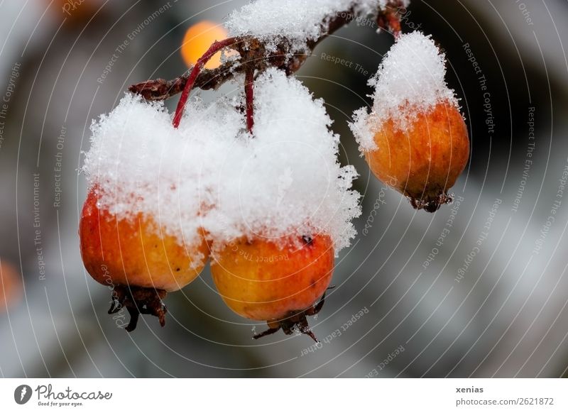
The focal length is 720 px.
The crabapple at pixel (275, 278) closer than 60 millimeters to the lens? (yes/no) No.
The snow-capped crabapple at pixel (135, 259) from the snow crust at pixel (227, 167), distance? 2.1 centimeters.
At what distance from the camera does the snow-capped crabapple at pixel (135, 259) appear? 11.6 centimeters.
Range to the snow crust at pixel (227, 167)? 11.9 centimeters.
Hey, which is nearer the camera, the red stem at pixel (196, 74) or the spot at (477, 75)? The red stem at pixel (196, 74).
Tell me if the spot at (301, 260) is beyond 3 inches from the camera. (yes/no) Yes.
